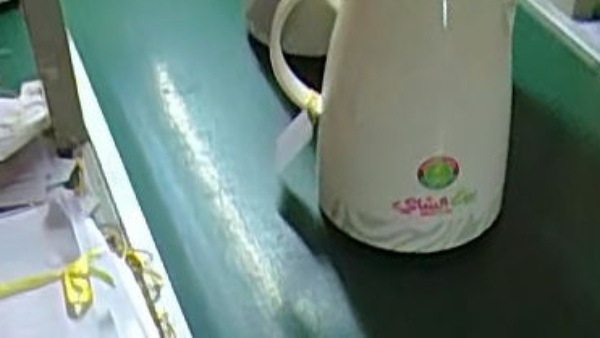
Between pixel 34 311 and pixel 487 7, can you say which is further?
pixel 487 7

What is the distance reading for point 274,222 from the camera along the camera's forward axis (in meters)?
0.804

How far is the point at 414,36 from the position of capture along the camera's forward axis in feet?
2.263

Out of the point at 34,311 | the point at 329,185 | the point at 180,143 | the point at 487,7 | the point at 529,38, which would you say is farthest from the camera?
the point at 529,38

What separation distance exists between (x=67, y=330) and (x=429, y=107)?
33.4 centimetres

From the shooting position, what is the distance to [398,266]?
0.758 metres

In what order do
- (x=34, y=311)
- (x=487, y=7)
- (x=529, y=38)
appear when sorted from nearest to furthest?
(x=34, y=311), (x=487, y=7), (x=529, y=38)

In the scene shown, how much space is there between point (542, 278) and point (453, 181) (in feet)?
0.333

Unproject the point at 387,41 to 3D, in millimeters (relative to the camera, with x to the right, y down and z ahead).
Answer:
(65, -94, 686)

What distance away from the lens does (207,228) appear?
0.819 m

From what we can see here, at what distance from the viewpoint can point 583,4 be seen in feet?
3.493

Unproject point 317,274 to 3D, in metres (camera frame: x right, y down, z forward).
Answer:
(0.015, 0.087, 0.769)

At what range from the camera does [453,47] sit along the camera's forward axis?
71.3cm

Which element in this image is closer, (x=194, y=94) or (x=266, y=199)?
(x=266, y=199)

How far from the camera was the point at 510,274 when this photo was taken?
2.387 feet

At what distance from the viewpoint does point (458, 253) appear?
0.764m

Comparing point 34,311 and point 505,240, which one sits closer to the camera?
point 34,311

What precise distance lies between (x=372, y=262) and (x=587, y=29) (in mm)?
454

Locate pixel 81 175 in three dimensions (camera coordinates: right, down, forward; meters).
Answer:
(-0.200, 0.006, 0.850)

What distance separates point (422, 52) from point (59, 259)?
307 millimetres

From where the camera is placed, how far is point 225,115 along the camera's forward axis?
3.386ft

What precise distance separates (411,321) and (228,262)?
0.157 metres

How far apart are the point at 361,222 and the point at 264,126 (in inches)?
15.75
